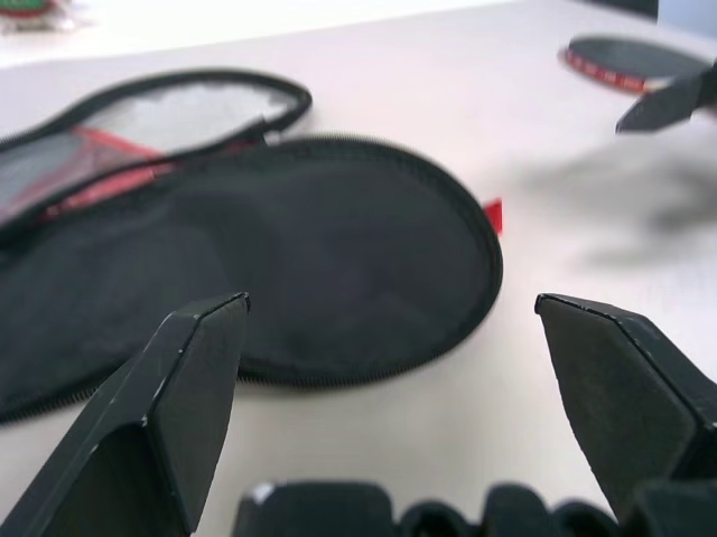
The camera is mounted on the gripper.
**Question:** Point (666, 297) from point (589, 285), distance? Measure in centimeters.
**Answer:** 4.2 cm

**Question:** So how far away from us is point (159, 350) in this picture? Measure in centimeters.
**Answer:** 7.0 cm

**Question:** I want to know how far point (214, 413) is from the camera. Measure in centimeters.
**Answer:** 7.8 cm

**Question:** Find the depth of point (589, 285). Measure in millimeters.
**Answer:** 239 mm

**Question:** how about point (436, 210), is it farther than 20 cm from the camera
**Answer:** Yes

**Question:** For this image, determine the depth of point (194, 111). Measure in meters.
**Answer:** 0.367 m

